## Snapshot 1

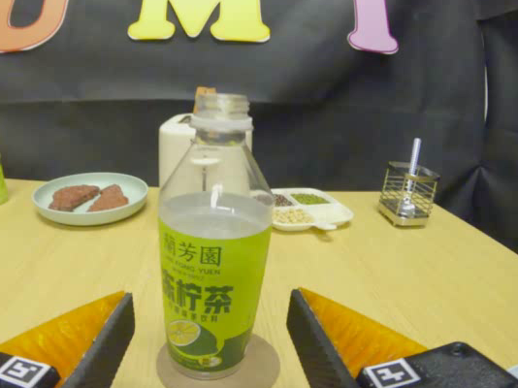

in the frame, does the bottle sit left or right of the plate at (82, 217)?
right
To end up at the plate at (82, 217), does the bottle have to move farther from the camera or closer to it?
farther
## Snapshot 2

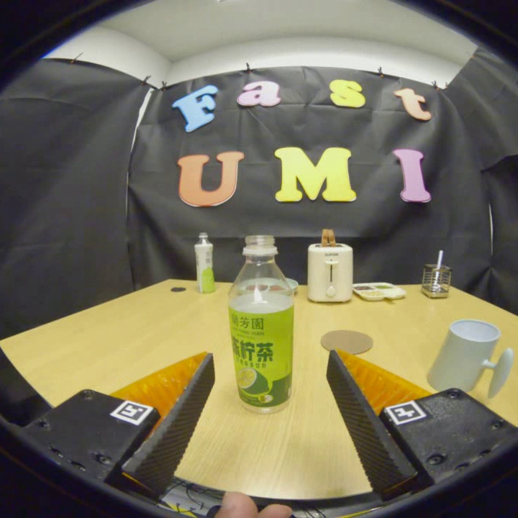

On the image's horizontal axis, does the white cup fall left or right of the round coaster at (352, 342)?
right
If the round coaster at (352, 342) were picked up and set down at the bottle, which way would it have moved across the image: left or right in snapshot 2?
left
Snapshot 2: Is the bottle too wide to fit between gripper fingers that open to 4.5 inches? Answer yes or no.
no
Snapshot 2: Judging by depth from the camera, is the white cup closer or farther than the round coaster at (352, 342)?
closer
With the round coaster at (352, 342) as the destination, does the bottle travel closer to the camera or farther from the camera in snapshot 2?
farther
